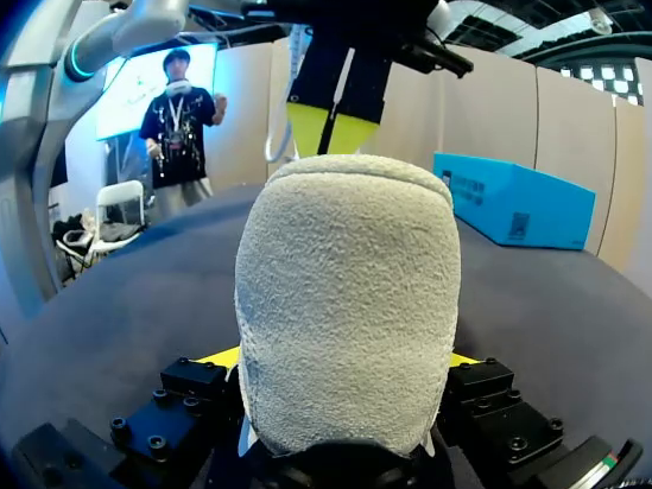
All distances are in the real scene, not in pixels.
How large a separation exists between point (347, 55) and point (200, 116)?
61.38 inches

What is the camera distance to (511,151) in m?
1.42

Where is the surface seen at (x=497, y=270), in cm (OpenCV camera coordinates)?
(22.1, 3.1, 26.9)

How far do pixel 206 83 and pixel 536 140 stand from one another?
260.4cm

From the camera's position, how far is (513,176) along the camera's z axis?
30.6cm

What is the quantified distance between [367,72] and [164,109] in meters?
1.58

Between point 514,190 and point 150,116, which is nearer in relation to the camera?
point 514,190

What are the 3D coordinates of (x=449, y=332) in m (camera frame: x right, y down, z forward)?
(0.036, 0.026, 0.063)

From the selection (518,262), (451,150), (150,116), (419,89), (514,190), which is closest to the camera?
(518,262)

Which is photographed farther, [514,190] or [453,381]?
[514,190]

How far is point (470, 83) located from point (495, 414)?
6.830 ft

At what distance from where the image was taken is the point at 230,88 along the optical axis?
1.60m

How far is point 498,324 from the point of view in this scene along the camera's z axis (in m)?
0.17

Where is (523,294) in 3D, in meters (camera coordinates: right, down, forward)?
(0.218, 0.054, 0.210)

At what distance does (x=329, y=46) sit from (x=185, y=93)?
5.130 feet

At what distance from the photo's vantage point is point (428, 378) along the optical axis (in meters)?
0.06

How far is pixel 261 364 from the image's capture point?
0.06 meters

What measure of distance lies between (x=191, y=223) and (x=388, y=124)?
1.50m

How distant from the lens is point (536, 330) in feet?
0.51

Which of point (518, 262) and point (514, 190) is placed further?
point (514, 190)

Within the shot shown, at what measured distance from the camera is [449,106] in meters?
1.48

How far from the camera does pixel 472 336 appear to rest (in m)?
0.16

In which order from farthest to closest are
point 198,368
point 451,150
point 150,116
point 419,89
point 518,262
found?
point 451,150, point 419,89, point 150,116, point 518,262, point 198,368
